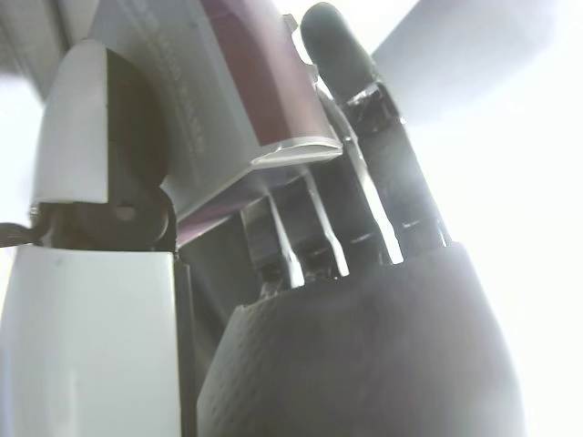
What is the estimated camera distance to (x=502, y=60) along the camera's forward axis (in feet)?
1.01

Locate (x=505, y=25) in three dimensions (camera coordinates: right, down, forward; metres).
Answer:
(0.190, -0.204, 0.289)

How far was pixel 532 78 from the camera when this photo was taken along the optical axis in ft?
1.01

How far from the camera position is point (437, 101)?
361 millimetres

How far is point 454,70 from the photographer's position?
13.13 inches

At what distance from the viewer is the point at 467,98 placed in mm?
345

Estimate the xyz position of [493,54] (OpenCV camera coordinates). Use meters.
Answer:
(0.188, -0.185, 0.308)

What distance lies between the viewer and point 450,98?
1.158ft

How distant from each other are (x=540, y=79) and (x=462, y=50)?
8.5cm

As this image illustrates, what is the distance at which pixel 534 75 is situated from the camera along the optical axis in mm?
305

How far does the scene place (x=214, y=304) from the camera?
0.89 meters

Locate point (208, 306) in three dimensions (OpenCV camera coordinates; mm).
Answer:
(-306, 219, 888)

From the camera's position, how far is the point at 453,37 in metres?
0.32
